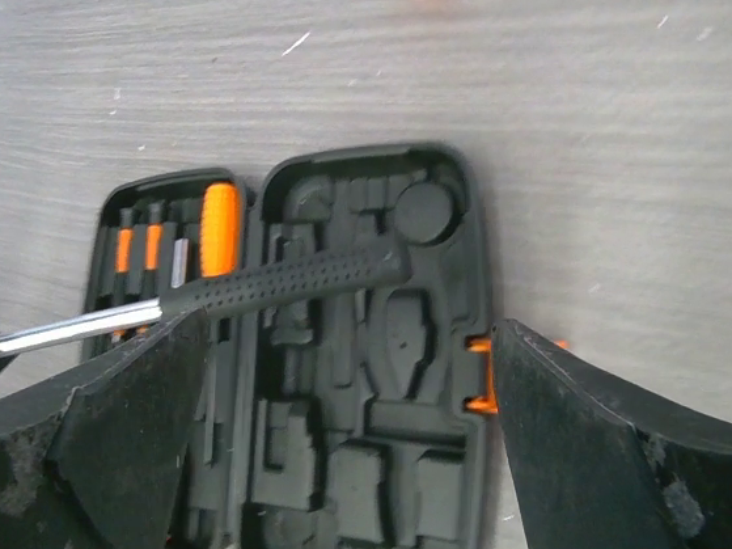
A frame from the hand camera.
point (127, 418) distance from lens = 101 mm.
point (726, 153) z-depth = 275 mm.
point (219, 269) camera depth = 365 mm.
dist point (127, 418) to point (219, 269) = 272 mm.
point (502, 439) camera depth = 300 mm.
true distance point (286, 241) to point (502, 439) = 174 mm.
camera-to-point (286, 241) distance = 360 mm.
